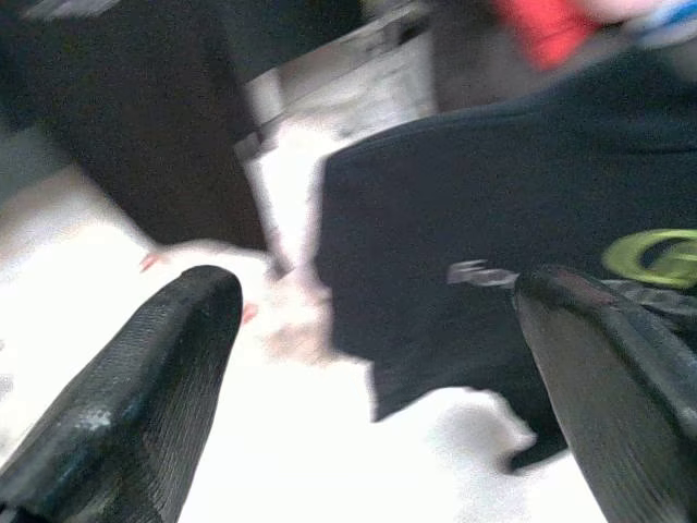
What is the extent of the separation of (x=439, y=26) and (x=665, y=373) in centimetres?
115.4

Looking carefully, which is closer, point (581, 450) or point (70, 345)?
point (581, 450)

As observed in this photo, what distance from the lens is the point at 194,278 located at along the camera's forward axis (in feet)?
0.28

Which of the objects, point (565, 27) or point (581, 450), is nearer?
point (581, 450)

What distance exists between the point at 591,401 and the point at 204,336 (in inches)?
2.63

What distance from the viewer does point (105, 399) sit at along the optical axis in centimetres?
5.6

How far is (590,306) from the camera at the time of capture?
0.07 meters

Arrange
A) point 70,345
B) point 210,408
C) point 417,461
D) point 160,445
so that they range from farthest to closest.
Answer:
point 70,345 → point 417,461 → point 210,408 → point 160,445

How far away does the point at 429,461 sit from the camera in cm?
75.8

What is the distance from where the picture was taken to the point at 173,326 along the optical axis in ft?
0.23

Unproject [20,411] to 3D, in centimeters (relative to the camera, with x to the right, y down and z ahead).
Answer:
(-65.2, 29.7, 85.4)

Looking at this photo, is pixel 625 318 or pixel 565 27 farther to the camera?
pixel 565 27

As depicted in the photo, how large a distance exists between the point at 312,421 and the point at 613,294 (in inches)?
31.50

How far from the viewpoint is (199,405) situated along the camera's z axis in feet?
0.25

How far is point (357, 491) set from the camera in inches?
29.00

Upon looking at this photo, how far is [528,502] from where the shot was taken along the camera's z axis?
0.71 metres

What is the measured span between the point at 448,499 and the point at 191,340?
0.78 meters

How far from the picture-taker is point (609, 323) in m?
0.07

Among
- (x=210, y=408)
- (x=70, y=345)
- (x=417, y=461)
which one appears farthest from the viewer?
(x=70, y=345)

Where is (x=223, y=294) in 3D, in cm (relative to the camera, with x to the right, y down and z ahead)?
(-2.6, 0.7, 8.9)

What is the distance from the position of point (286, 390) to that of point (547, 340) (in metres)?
0.81

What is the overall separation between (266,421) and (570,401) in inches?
32.00

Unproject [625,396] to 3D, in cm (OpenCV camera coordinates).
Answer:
(4.1, 2.0, 6.4)
